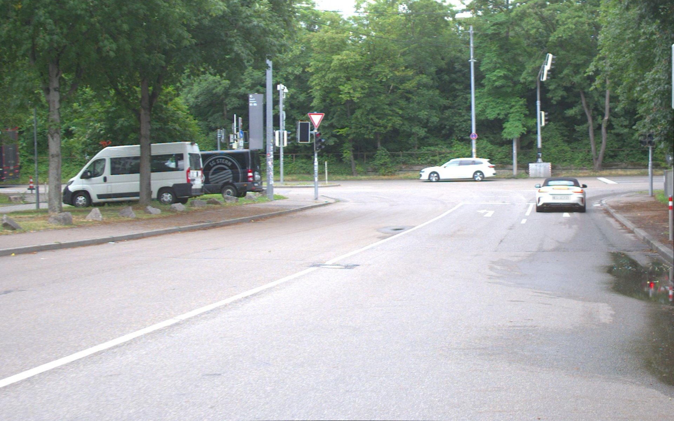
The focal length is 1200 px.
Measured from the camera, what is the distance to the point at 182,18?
34763mm

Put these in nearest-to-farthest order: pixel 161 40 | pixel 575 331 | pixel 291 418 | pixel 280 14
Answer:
pixel 291 418, pixel 575 331, pixel 161 40, pixel 280 14

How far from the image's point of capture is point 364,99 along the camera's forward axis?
77.4m

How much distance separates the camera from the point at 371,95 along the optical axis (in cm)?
7840

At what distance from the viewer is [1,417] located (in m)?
7.64

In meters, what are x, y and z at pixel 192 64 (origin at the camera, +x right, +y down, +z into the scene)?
(-4.74, -4.69, 40.10)

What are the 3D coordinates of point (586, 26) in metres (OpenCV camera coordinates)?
(15.72, -11.20, 75.22)

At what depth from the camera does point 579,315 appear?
1376 centimetres

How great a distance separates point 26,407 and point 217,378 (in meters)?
1.71

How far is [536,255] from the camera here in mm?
23738

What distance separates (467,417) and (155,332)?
463 cm

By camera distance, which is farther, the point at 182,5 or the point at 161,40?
the point at 161,40

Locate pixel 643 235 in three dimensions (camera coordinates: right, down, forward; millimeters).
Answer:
(7859, 737, 30586)

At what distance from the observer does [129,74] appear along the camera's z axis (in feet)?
123

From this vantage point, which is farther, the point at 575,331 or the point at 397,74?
the point at 397,74

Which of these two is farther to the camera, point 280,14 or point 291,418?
point 280,14

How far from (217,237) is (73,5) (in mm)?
8251

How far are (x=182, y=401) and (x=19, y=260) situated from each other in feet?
45.0

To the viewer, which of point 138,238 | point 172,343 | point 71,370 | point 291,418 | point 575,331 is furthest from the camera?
point 138,238

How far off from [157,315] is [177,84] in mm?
31049

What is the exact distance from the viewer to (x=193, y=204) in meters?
42.5

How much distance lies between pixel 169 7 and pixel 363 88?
46044mm

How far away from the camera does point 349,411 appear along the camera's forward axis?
8102 millimetres
